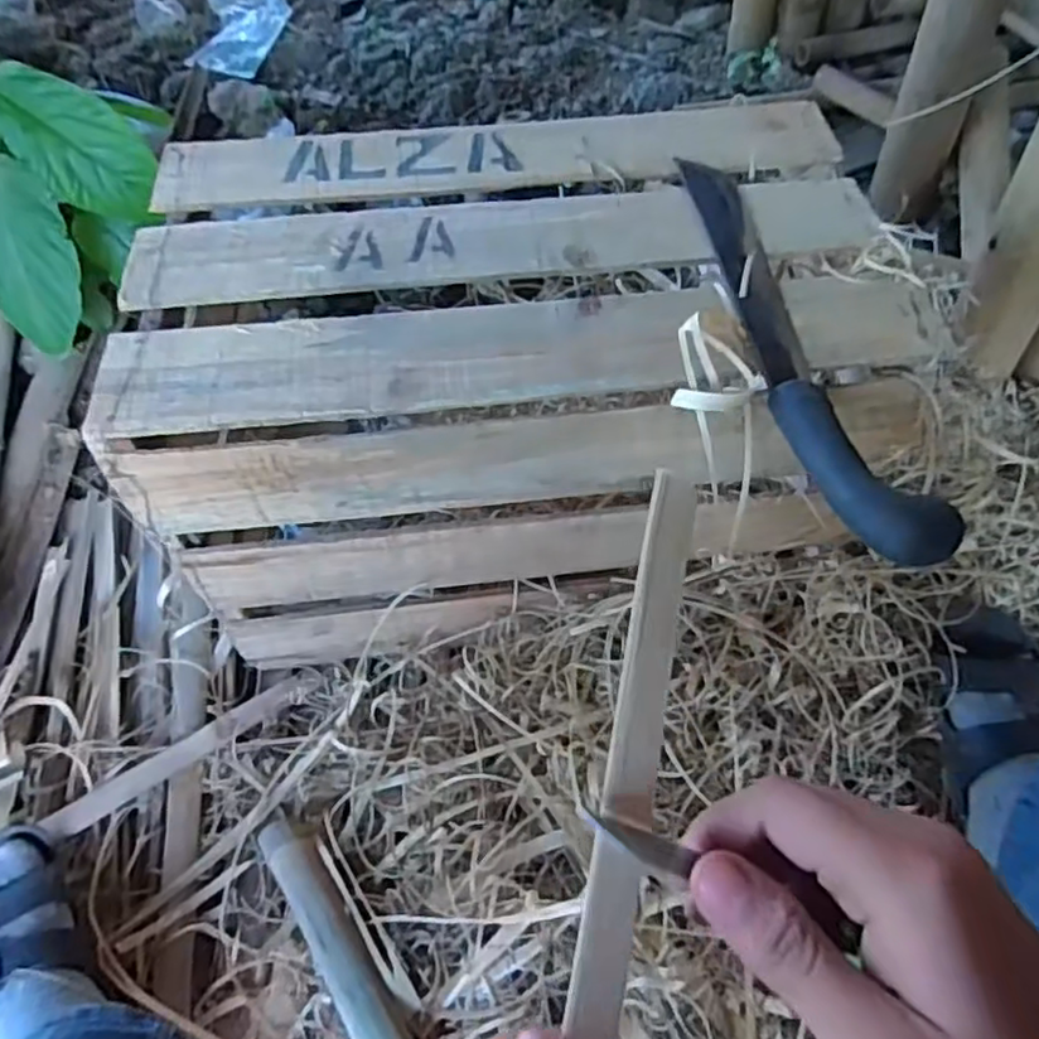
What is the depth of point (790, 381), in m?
0.539
